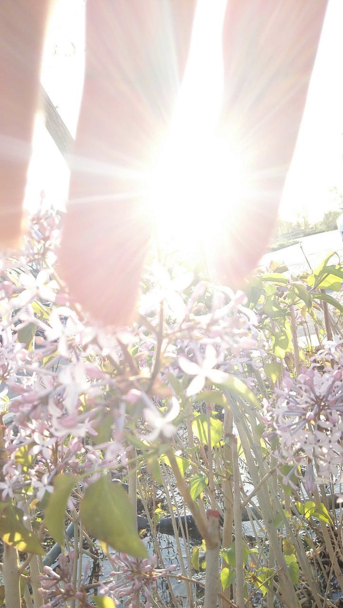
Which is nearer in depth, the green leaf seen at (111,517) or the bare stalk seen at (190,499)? green leaf
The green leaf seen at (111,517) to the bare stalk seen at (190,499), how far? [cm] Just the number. 5.4
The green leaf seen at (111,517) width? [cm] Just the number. 2.1
